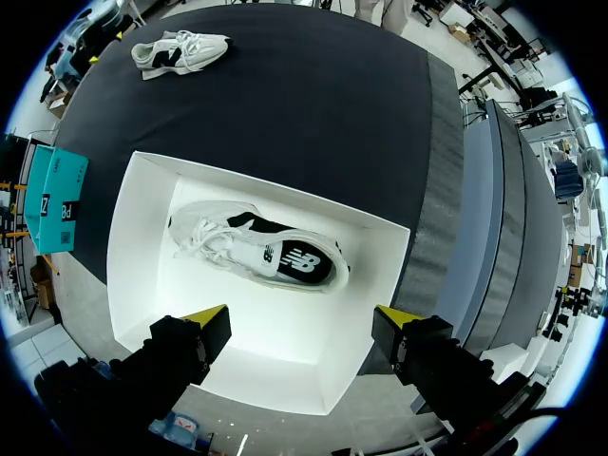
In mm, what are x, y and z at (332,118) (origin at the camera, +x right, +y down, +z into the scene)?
(59, -223, 342)

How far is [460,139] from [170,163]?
2.104 ft

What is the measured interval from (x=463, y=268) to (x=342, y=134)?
43.4cm

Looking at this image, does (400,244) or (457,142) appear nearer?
(400,244)

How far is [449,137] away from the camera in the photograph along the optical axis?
1.198ft

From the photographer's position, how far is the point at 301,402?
23.4 centimetres

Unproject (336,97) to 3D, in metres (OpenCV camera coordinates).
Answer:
(0.071, -0.279, 0.341)

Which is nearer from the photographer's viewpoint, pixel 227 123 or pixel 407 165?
pixel 227 123

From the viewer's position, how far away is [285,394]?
0.811ft

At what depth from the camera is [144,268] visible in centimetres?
28.2

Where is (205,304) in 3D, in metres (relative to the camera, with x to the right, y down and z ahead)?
(-0.184, 0.136, 0.334)

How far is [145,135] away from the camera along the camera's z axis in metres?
0.314

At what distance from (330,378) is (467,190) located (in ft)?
1.725

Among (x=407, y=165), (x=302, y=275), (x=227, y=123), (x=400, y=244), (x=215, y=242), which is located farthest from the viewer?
(x=407, y=165)

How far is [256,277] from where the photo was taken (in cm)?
26.2

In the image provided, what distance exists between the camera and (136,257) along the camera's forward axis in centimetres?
25.2

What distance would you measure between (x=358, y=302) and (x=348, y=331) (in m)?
0.051

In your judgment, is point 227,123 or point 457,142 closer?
point 227,123

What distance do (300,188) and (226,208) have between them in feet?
0.427

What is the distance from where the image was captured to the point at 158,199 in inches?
11.11

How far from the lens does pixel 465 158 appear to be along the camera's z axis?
0.371 metres

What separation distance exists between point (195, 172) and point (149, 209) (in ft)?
0.381

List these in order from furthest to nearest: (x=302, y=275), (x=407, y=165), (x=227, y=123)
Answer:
(x=407, y=165) → (x=227, y=123) → (x=302, y=275)
